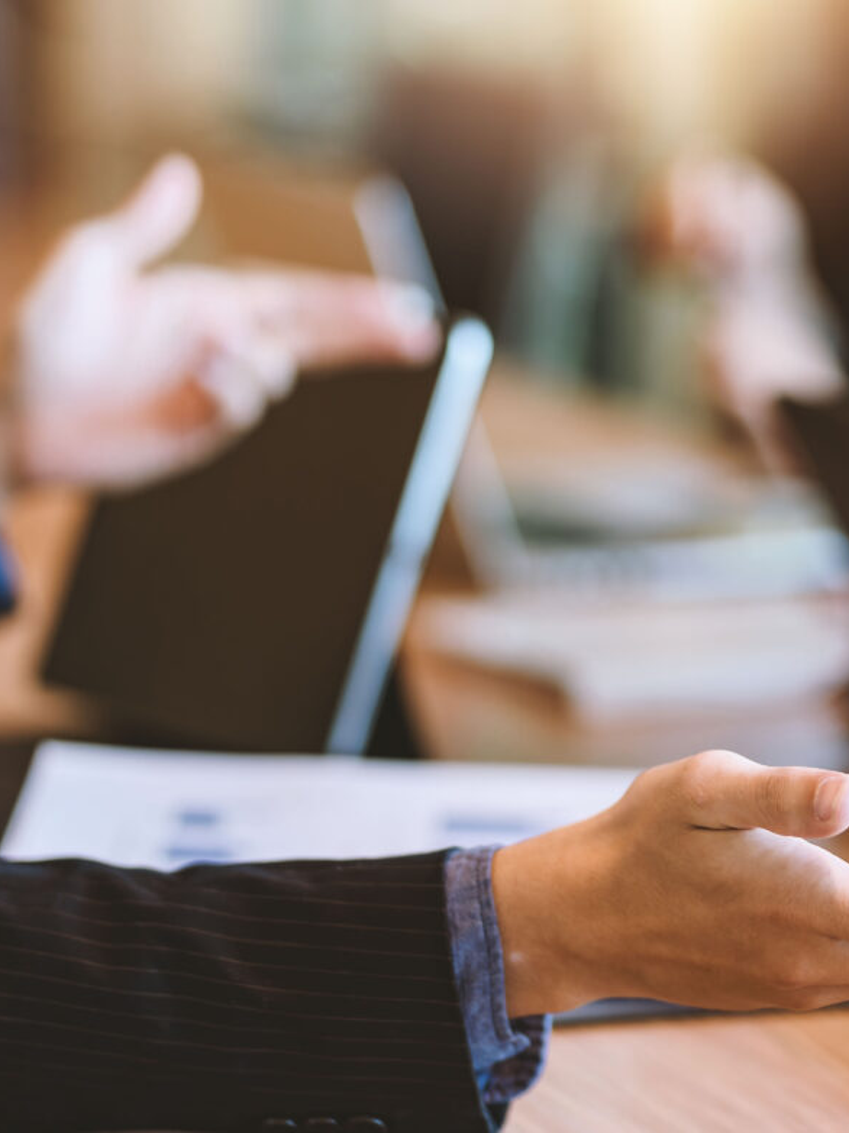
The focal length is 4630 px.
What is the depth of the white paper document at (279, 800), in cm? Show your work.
Edge pixels: (23, 784), (599, 812)
True size: about 25.5 cm
Apparent size = sqrt((599 - 23)^2 + (812 - 784)^2) = 577 px
Depth = focal length * true size / apparent size = 4630 * 25.5 / 577 = 204.6 cm
